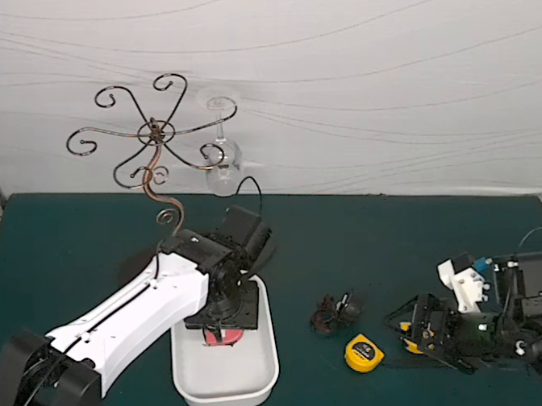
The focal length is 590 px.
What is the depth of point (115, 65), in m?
1.034
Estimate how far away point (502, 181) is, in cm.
124.3
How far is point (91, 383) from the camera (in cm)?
48.1
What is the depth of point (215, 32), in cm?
97.5
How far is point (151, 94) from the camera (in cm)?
92.7
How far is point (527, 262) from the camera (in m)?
0.670
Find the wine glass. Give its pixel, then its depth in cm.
(224, 163), 97.1 cm
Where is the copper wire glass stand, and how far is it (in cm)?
(159, 136), 88.3 cm
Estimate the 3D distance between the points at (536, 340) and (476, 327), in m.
0.117
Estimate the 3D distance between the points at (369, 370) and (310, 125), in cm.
48.0
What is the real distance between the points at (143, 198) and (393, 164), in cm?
53.7
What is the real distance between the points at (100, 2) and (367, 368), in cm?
73.4
